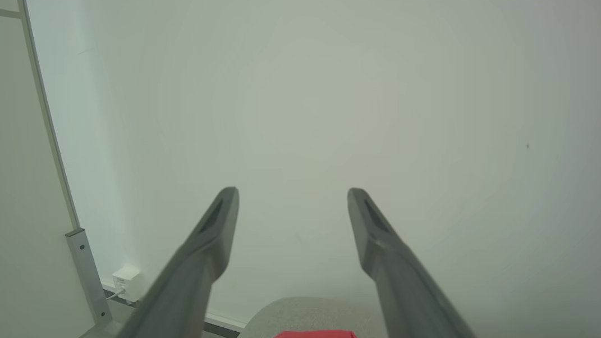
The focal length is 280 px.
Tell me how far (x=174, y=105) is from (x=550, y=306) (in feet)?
2.848

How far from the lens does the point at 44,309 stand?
601mm

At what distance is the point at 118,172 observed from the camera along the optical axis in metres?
0.751

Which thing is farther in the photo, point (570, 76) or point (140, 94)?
point (140, 94)

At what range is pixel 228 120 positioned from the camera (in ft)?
1.983

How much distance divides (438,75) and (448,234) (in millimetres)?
281

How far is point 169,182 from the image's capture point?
69.4cm

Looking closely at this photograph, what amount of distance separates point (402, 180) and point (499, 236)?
0.623ft

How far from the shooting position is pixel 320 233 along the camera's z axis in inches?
23.03

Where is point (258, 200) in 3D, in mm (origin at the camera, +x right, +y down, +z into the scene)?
(-98, 72, 618)

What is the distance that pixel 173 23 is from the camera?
1.977 ft

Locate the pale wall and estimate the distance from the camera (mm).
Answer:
(457, 98), 466 mm

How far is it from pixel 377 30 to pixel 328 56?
9.2 centimetres

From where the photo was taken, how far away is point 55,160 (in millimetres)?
649

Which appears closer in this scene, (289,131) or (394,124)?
(394,124)

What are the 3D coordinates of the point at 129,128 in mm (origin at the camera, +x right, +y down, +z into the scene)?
(-459, -109, 702)

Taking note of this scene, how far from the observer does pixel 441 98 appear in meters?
0.473

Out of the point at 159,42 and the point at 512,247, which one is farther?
the point at 159,42
